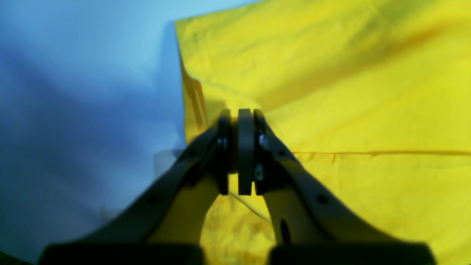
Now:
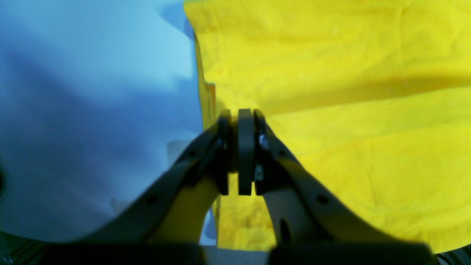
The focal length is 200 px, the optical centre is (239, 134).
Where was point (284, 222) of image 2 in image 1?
on the gripper
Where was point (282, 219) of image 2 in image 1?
on the gripper
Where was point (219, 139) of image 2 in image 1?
on the gripper
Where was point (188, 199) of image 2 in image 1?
on the gripper
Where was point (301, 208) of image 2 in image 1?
on the gripper
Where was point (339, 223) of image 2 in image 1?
on the gripper
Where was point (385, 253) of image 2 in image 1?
on the gripper
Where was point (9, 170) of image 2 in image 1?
out of view
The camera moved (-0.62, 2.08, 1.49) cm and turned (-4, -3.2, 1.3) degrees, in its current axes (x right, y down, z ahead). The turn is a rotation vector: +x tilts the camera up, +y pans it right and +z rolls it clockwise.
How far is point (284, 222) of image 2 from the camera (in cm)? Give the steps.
In image 1: it moves with the camera, so can't triangulate
Depth: about 7.9 cm
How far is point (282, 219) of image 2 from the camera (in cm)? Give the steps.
In image 1: it moves with the camera, so can't triangulate
Depth: about 8.1 cm
